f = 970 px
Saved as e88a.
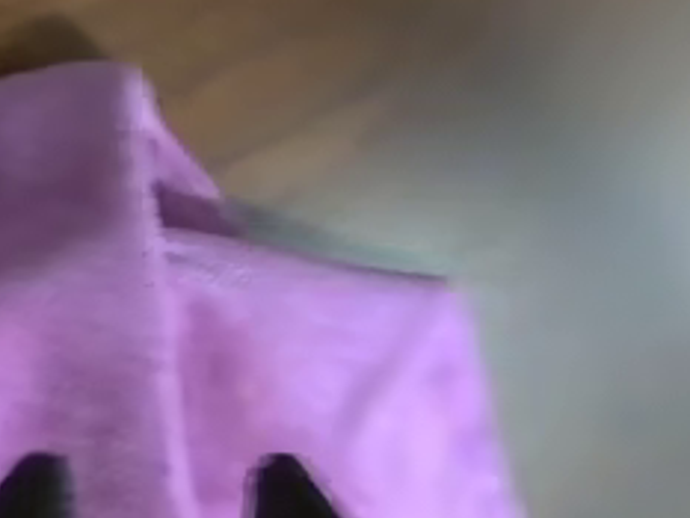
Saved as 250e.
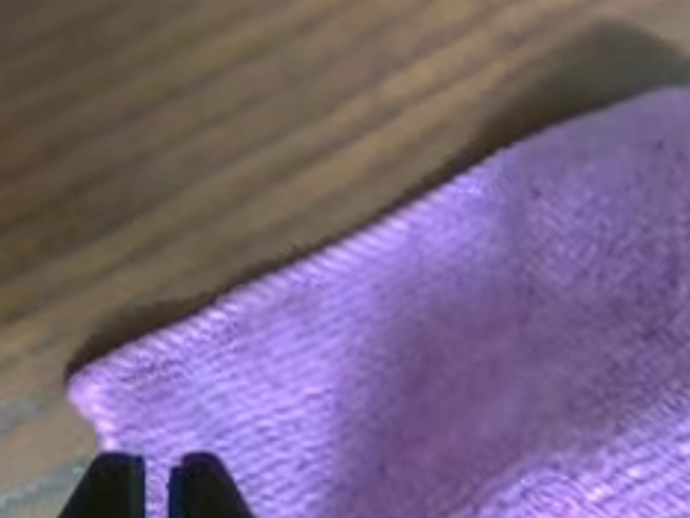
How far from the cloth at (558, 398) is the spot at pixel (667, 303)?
19 millimeters

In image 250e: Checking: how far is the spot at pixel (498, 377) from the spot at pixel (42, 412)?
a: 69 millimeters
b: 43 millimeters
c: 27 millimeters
a

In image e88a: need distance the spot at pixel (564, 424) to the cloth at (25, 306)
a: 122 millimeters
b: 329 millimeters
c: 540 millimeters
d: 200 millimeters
b

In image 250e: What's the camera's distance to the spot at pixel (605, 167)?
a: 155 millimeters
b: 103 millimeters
a

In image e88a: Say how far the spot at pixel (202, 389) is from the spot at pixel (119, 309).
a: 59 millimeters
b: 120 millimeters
a

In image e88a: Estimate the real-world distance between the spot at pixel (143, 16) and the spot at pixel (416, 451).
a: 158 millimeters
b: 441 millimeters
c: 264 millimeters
a

